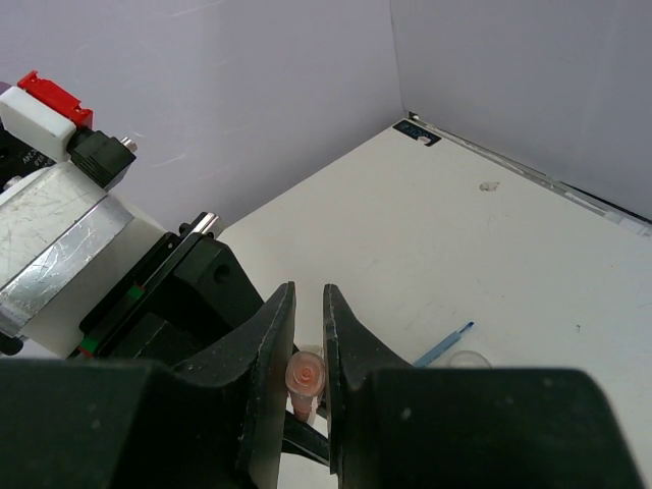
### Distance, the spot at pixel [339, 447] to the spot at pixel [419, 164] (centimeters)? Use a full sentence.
Measured point to point, the spot at pixel [339, 447] and the spot at pixel [419, 164] are 64.6 cm apart.

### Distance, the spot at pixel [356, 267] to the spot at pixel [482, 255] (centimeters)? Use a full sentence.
Measured point to point, the spot at pixel [356, 267] and the spot at pixel [482, 255] are 17.0 cm apart.

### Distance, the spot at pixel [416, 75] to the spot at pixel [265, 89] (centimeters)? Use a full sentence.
Measured point to point, the spot at pixel [416, 75] and the spot at pixel [265, 89] are 30.0 cm apart.

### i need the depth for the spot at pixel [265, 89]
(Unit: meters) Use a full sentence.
From the viewpoint of this photo, the spot at pixel [265, 89] is 0.687 m away.

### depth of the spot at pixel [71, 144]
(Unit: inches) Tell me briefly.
The depth of the spot at pixel [71, 144] is 4.3 in.

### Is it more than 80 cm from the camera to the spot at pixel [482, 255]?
Nope

